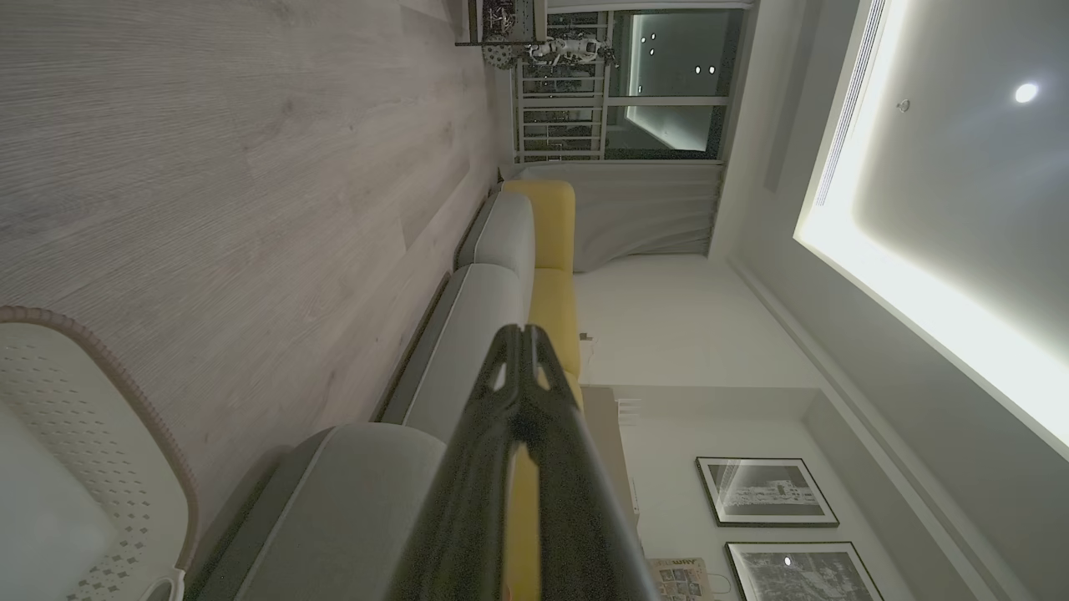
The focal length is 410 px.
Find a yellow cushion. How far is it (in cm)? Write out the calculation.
Position in the image: (551, 194)
Edges: (536, 266), (539, 180)
Apparent size = sqrt((539 - 536)**2 + (266 - 180)**2) = 86 px
True size ~ 63.2 cm
Depth = focal length * true size / apparent size = 410 * 63.2 / 86 = 301.3 cm
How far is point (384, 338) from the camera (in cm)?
119.8
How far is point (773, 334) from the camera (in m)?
3.021
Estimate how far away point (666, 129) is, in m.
3.829
